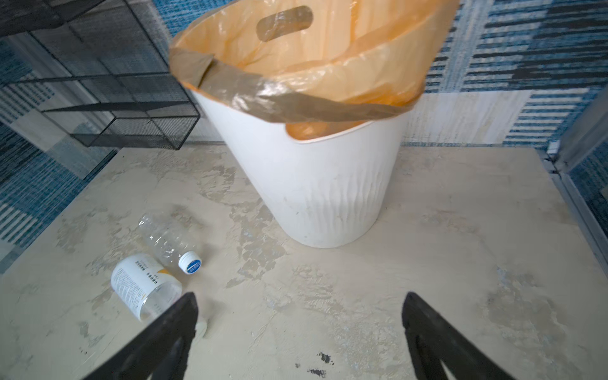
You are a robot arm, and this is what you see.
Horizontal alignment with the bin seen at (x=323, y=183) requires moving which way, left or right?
Right, that's it.
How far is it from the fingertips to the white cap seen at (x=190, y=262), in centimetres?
The white cap seen at (x=190, y=262) is 34 cm away.
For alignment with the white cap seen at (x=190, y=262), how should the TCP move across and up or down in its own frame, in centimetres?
To center the white cap seen at (x=190, y=262) on the tool axis, the gripper moves 19 cm to the left and 18 cm down.
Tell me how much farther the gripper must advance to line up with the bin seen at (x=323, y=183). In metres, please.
About 0.14 m.
